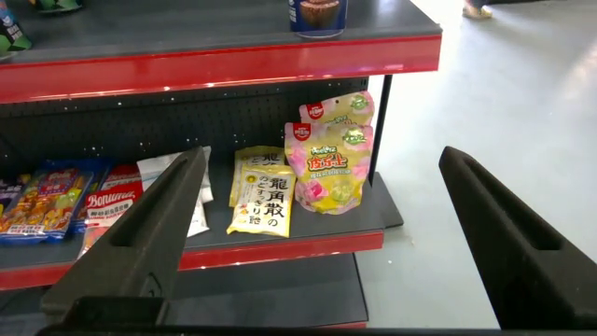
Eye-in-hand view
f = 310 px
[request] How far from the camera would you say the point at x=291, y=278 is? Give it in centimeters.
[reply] 100.3 cm
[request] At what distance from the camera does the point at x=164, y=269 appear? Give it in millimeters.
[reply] 86 mm
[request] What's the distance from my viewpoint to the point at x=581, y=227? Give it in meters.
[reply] 1.272 m
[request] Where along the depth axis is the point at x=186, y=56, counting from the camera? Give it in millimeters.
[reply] 330 mm
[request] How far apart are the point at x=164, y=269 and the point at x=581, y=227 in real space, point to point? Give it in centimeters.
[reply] 170.4 cm
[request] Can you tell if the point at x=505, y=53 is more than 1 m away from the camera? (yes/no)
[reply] yes
